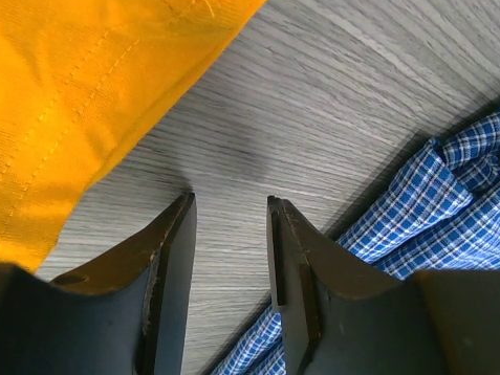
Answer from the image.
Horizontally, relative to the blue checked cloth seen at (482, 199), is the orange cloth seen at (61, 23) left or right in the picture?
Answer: left
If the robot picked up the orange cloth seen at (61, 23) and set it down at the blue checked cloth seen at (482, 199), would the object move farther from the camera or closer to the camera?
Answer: farther
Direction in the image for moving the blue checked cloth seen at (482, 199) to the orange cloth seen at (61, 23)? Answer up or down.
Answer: up
